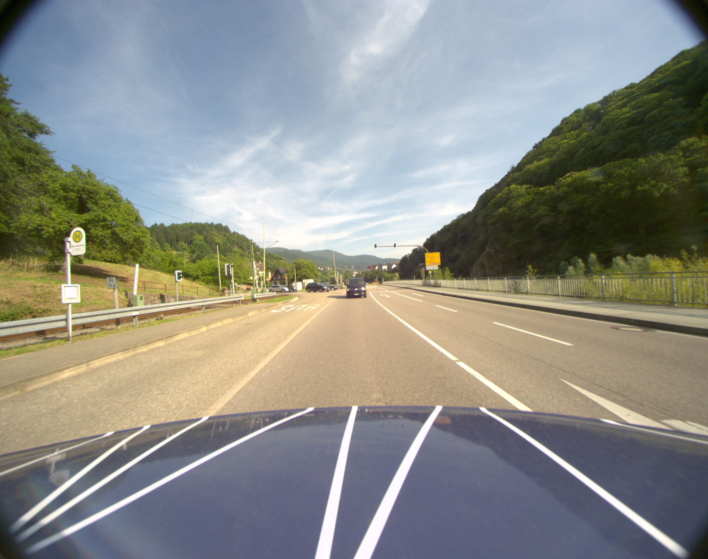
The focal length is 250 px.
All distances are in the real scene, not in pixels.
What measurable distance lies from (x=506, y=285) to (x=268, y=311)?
1678 cm

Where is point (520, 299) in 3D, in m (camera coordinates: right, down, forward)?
(10.12, 1.03, 15.27)

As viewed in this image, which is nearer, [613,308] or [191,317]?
[613,308]

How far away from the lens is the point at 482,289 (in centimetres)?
2191

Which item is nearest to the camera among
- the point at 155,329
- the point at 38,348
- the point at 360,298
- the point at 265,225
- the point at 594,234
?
the point at 38,348

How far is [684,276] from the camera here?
8.40m

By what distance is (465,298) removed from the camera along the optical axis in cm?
1857

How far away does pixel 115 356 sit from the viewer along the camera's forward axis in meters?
5.64

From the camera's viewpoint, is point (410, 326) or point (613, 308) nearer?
point (410, 326)

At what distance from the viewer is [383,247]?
128 feet

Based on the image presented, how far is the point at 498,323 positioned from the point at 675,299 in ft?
20.5

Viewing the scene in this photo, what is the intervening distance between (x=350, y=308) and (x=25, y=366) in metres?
12.4

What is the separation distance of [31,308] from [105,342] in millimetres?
10677

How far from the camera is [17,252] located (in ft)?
83.2

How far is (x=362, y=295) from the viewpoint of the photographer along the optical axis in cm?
2460

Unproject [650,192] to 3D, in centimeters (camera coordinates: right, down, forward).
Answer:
(6841, -2091, 5766)

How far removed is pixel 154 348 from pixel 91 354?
1.18 metres

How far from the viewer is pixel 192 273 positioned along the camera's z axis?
7112cm

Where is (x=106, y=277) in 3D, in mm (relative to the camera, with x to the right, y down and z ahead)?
(-24784, -481, 24780)

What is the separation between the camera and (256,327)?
31.6 feet

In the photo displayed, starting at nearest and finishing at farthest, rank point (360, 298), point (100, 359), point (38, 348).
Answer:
point (100, 359), point (38, 348), point (360, 298)

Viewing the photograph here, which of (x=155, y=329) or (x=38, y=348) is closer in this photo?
(x=38, y=348)

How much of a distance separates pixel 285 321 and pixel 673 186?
90855 millimetres
